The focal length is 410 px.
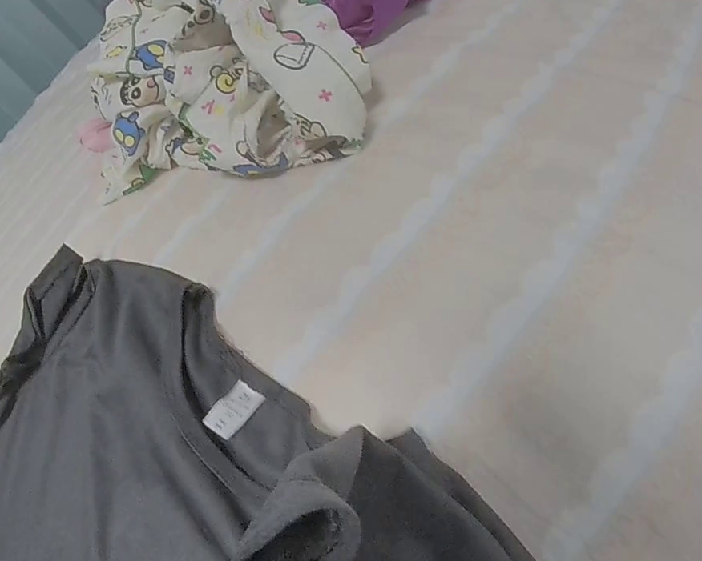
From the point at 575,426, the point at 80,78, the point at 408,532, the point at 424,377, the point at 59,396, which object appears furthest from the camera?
the point at 80,78

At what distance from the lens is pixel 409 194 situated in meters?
0.27

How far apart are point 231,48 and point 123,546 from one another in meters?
0.37

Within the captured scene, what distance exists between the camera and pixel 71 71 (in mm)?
887

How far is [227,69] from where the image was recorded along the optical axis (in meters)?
0.32

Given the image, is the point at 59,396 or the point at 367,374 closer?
the point at 367,374

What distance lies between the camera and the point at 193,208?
32.8 cm

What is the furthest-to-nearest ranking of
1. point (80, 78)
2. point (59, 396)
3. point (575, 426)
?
1. point (80, 78)
2. point (59, 396)
3. point (575, 426)

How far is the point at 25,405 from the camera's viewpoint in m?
0.26

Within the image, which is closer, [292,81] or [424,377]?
[424,377]

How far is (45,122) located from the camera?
72.9 cm

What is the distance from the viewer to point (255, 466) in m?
0.18

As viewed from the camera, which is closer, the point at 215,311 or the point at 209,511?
the point at 209,511

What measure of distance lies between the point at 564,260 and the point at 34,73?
159.8 centimetres

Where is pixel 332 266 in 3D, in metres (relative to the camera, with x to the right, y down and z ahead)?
(-0.011, -0.008, 0.249)

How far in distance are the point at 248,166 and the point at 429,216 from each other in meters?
0.13

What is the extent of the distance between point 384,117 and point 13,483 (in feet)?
1.30

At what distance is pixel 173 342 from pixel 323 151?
0.17 meters

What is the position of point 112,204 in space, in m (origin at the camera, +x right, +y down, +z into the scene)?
(-0.232, -0.090, 0.385)

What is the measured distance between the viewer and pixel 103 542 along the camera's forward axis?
0.568 feet

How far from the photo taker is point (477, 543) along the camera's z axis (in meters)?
0.13

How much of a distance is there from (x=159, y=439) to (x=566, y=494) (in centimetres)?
20.0

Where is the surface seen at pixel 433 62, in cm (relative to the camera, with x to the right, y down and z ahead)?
(7.2, -17.6, 34.5)
